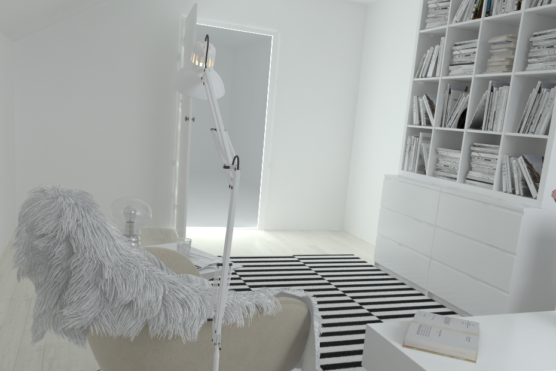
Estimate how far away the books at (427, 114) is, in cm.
430.6
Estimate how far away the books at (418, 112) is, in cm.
443.5
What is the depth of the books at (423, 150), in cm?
436.9
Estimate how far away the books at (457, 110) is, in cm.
408.5
